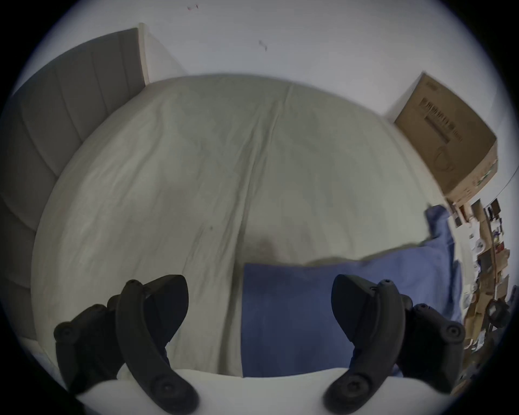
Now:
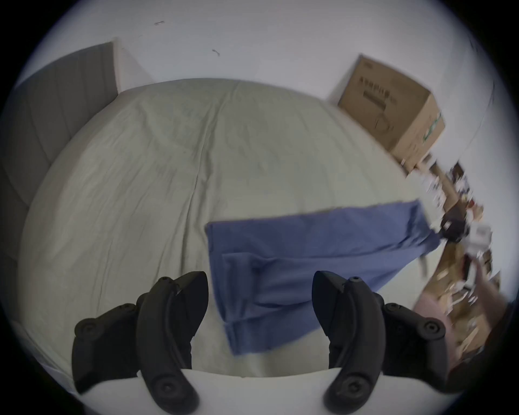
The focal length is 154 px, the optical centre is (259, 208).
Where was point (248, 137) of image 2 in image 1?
[317, 209]
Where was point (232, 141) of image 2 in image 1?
[294, 219]
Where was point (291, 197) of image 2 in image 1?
hidden
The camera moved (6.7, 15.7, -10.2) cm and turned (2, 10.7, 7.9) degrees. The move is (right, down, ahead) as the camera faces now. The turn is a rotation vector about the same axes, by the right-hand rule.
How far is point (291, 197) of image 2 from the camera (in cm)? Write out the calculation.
Match in image 1: hidden, so can't triangulate
Depth by eye: about 25.2 cm
